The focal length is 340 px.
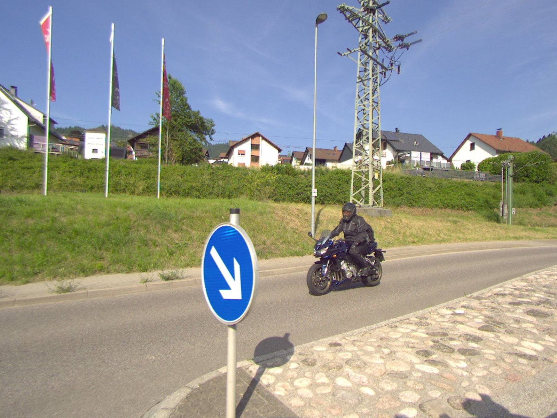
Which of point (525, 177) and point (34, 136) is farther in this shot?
point (525, 177)

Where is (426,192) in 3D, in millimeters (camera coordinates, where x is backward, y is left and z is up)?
(-42481, -18512, 2035)

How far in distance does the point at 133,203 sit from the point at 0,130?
42.1 metres

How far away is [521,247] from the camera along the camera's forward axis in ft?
57.1

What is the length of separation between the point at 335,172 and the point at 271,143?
39.2m

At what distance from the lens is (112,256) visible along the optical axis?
26.1ft

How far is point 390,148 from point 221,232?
179ft

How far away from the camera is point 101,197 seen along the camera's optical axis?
1031cm

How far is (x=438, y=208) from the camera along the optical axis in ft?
131

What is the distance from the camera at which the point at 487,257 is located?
11.9 m

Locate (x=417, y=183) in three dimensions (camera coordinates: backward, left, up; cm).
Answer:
(-4270, -1742, 305)

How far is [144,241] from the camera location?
8.91m

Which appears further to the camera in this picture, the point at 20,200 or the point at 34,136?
the point at 34,136

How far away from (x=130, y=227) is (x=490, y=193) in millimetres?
47523

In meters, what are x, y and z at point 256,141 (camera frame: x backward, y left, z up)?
(-79.44, 5.08, 15.00)

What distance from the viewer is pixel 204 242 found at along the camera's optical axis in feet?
32.2

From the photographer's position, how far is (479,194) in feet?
144

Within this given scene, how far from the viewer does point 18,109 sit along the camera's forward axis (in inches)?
1628

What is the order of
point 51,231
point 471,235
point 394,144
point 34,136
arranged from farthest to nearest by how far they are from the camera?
point 394,144 > point 34,136 > point 471,235 > point 51,231

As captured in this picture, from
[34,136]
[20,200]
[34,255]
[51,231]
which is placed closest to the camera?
[34,255]

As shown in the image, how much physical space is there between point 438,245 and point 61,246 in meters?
14.2

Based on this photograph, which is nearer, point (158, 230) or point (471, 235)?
point (158, 230)

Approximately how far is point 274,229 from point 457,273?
19.7 feet
